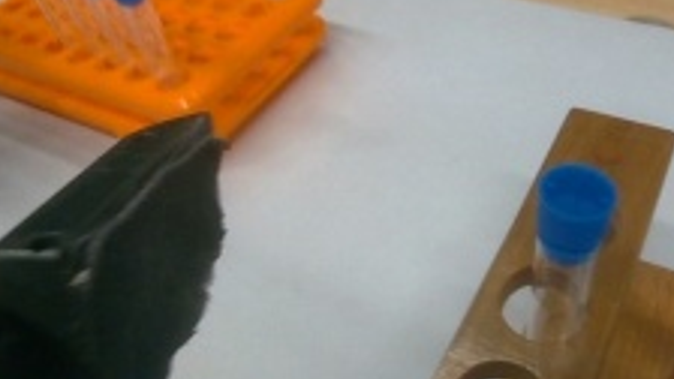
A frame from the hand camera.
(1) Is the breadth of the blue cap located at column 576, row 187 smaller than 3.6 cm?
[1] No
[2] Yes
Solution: 2
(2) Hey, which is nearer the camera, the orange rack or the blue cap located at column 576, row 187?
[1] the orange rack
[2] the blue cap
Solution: 2
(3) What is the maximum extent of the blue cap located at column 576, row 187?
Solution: 2.2 cm
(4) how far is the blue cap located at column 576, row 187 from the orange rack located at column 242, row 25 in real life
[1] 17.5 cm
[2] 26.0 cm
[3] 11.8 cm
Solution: 2
